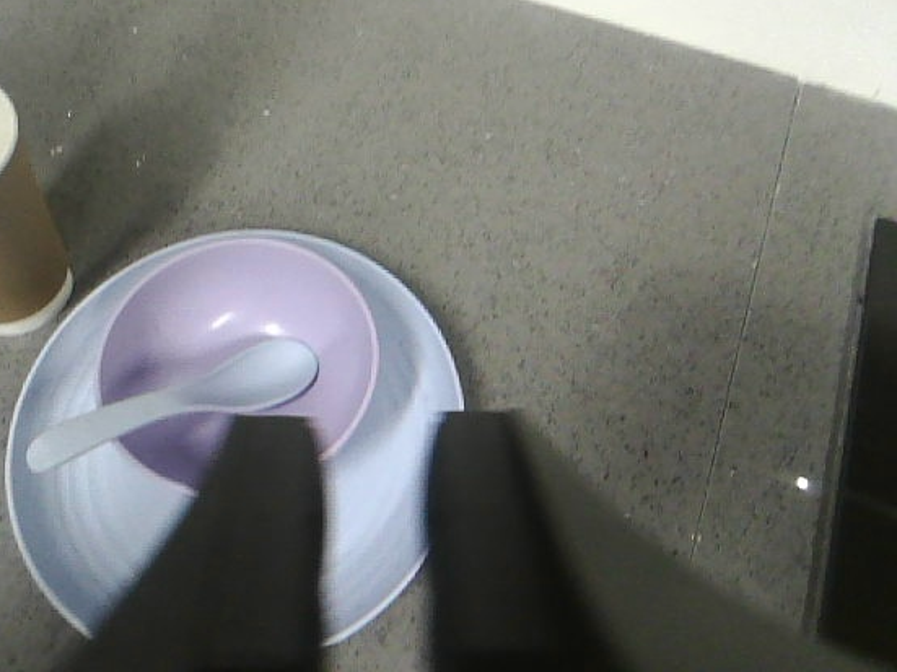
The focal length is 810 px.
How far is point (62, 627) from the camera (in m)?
0.368
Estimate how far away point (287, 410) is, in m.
0.408
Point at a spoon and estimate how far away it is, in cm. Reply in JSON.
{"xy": [262, 378], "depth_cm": 41.9}
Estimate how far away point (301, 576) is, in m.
0.080
